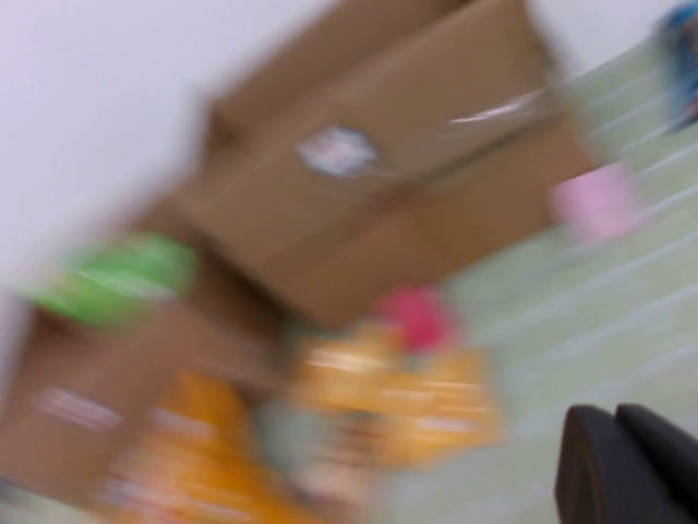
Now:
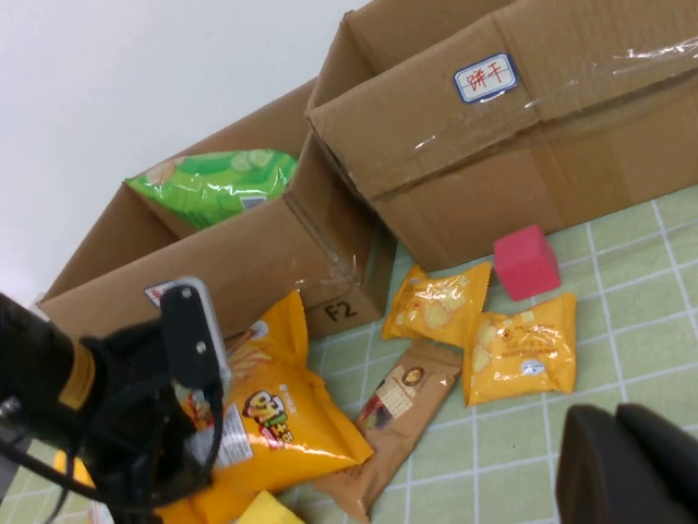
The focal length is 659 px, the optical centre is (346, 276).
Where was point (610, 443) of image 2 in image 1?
on the gripper
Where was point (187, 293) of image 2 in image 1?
moved
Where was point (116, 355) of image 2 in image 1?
moved
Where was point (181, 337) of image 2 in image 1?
moved
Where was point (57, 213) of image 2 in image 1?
out of view
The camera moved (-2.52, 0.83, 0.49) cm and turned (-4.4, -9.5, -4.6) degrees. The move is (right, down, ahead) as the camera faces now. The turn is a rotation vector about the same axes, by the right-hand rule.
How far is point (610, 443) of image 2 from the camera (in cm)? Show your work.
In image 1: it moves with the camera, so can't triangulate
Depth ≈ 9.8 cm
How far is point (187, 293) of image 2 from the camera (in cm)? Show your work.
In image 1: it moved, so can't triangulate
Depth ≈ 40.1 cm
